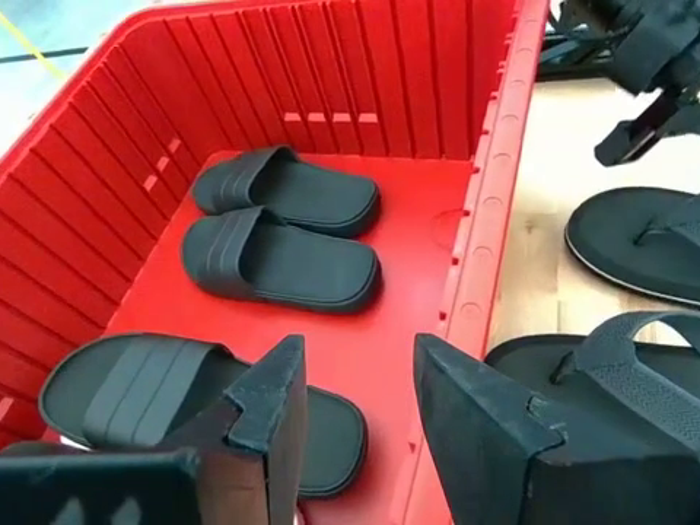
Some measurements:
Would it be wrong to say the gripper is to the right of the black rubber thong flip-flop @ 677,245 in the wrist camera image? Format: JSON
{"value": "yes"}
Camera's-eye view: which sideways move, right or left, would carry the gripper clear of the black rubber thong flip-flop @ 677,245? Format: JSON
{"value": "left"}
